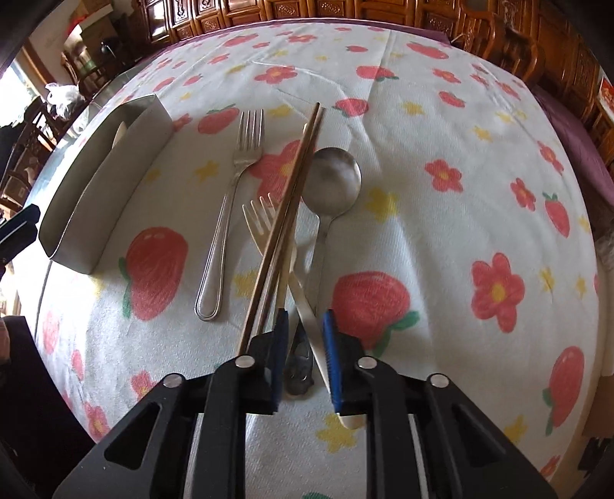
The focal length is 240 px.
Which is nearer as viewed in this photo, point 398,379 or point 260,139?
point 398,379

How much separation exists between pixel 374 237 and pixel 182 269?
13.5cm

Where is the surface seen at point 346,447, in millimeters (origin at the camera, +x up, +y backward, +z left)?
(-112, -106, -24)

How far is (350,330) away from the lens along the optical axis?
0.13 metres

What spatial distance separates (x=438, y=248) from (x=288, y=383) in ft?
0.41

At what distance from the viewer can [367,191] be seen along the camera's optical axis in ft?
0.52

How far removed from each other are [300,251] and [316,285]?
0.03 metres

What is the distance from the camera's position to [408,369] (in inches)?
4.65

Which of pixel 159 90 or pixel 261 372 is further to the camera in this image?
pixel 159 90

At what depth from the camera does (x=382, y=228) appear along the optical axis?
14.9cm

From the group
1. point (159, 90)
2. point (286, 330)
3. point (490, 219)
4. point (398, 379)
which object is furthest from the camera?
point (159, 90)

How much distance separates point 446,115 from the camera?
0.18 meters

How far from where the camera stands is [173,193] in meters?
0.18

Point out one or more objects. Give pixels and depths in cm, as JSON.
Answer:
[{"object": "cream plastic handle", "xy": [307, 307], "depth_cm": 13.2}]

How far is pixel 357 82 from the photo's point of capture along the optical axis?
21.0 cm

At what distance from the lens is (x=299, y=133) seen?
0.19m

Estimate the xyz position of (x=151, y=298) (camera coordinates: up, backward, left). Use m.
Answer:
(-0.030, -0.152, 0.119)

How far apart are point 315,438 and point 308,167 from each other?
172 millimetres
